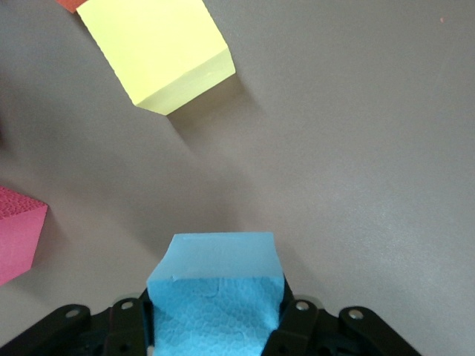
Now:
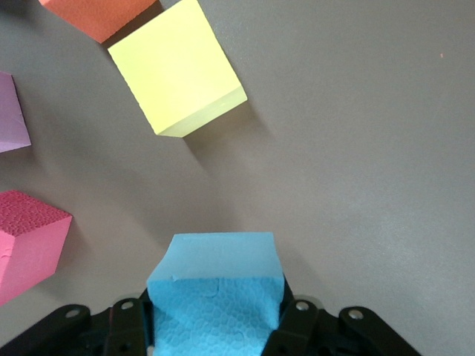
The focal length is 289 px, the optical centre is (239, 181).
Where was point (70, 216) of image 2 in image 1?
[46, 205]
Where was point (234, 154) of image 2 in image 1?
[223, 132]
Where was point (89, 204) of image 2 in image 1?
[66, 191]
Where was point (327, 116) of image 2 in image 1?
[322, 89]
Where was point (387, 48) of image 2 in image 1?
[384, 13]
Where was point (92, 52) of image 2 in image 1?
[63, 23]
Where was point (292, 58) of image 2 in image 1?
[282, 27]
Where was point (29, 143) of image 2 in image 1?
out of view
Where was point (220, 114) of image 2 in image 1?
[206, 88]
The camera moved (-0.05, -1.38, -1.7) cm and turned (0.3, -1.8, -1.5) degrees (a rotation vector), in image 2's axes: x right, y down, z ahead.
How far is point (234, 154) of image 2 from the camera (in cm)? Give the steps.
Same point in image 1: (223, 132)
Lens distortion: small
Without the rotation = (223, 132) rotated by (-0.3, 1.8, 1.5) degrees = (233, 133)
Parallax in y = 133 - 154 = -21 px
Pixels from centre = 133 - 181 = -48 px
Depth = (focal length · move down - pixels from centre · move ahead) / parallax = (289 · (-1.38) - (-48) · (-1.7)) / (-21) = (-398.82 - 81.6) / (-21) = -480.42 / (-21) = 22.9 cm
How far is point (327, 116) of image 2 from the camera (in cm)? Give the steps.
Same point in image 1: (322, 89)
Lens distortion: small
Without the rotation = (322, 89) rotated by (-0.3, 1.8, 1.5) degrees = (334, 92)
Parallax in y = 92 - 116 = -24 px
Pixels from centre = 92 - 181 = -89 px
Depth = (focal length · move down - pixels from centre · move ahead) / parallax = (289 · (-1.38) - (-89) · (-1.7)) / (-24) = (-398.82 - 151.3) / (-24) = -550.12 / (-24) = 22.9 cm
